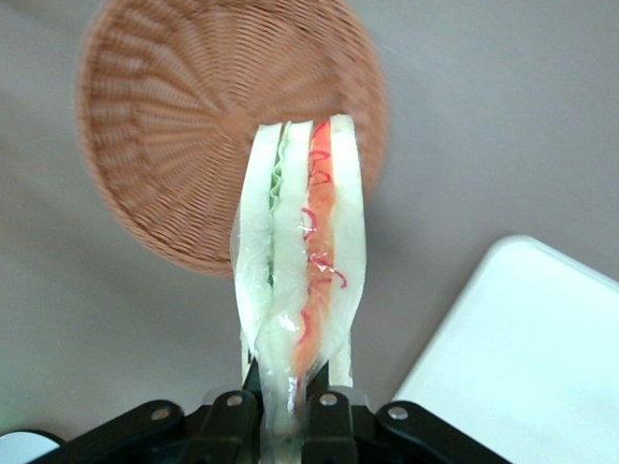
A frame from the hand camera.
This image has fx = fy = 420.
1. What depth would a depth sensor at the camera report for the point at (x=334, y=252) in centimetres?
The point at (x=334, y=252) sits about 15.0 cm away.
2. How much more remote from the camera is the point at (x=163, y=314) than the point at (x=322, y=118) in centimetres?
The gap is 9.6 cm.
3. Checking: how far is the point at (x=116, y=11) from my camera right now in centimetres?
37.4 cm from the camera.
